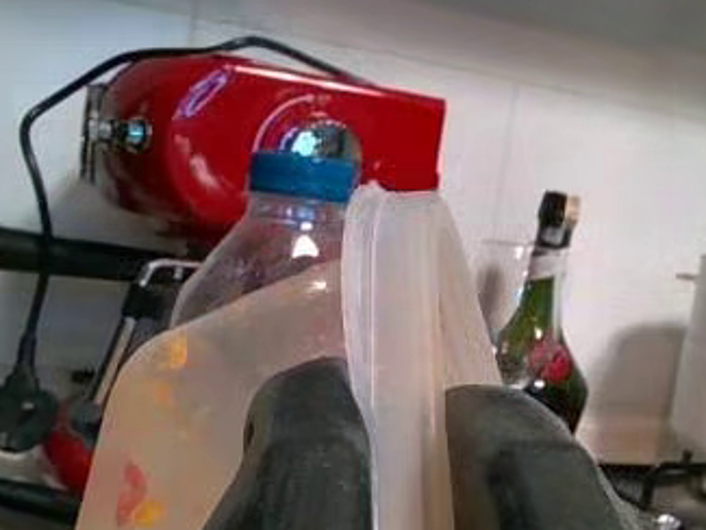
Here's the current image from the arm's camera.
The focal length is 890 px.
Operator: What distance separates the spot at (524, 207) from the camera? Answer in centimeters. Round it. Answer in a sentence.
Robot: The range from the camera to the spot at (524, 207) is 81cm.
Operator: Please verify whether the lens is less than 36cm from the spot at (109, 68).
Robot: Nope.
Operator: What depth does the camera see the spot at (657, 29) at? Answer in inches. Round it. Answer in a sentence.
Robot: The spot at (657, 29) is at a depth of 33in.
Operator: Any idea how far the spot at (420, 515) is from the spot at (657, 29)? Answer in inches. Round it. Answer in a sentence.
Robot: The spot at (420, 515) and the spot at (657, 29) sit about 33in from each other.
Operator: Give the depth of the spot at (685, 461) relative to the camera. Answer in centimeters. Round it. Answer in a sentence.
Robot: The spot at (685, 461) has a depth from the camera of 74cm.
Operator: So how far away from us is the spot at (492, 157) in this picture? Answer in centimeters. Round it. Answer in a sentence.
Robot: From the lens, the spot at (492, 157) is about 80cm away.
